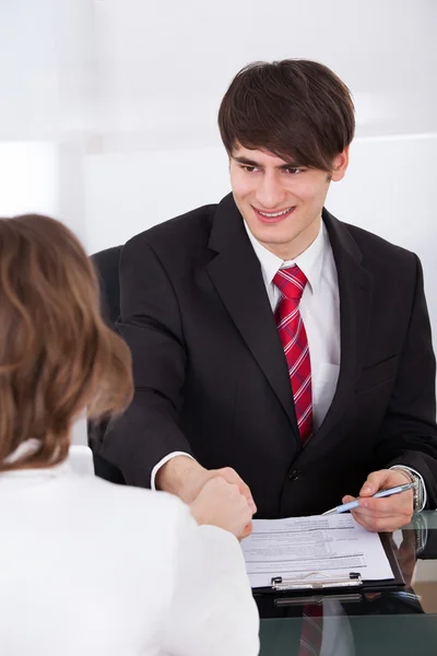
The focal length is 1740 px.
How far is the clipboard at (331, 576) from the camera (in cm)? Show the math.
Endpoints: (255, 594), (395, 552)
Physical span ≈ 18.2 cm
Span in pixels = √((395 - 255)² + (594 - 552)²) = 146 px
Distance = focal length · physical span / span in pixels = 1740 · 18.2 / 146 = 216.9 cm
